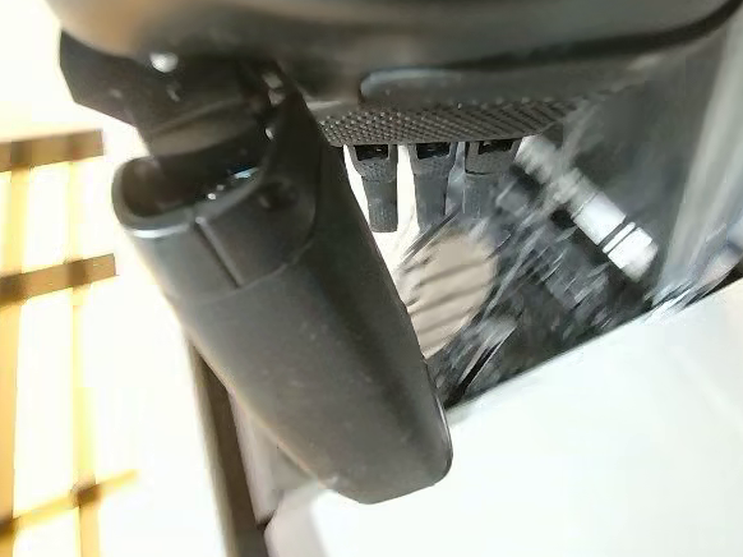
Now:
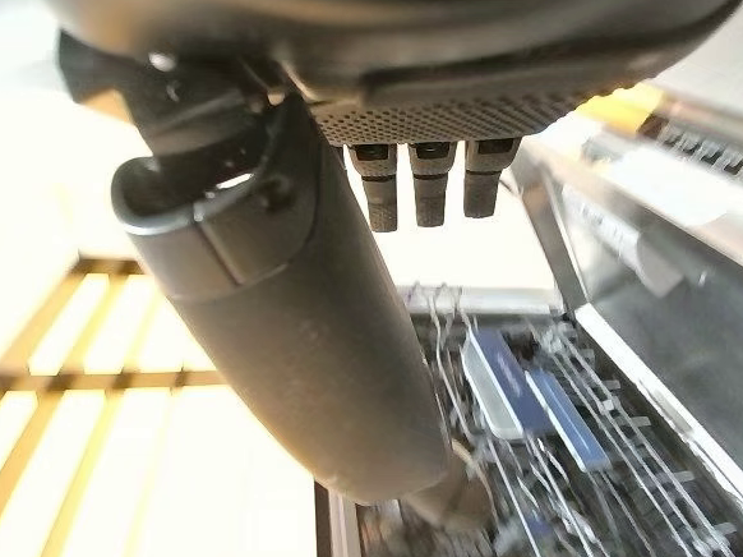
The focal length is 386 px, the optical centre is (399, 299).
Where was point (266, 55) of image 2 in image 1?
on the gripper
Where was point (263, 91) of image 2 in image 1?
on the gripper
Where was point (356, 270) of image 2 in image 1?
on the gripper
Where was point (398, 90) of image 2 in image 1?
on the gripper
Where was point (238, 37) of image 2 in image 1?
on the gripper
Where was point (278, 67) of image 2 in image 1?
on the gripper
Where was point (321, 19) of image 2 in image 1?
on the gripper
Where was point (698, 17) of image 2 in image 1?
on the gripper
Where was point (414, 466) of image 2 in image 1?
on the gripper
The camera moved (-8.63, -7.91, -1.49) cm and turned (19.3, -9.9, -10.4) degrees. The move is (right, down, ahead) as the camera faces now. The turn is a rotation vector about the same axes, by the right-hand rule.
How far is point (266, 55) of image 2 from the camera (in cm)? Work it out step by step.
Match in image 1: it moves with the camera, so can't triangulate
Depth: about 5.0 cm
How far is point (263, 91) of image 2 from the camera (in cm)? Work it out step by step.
Match in image 1: it moves with the camera, so can't triangulate
Depth: about 5.4 cm
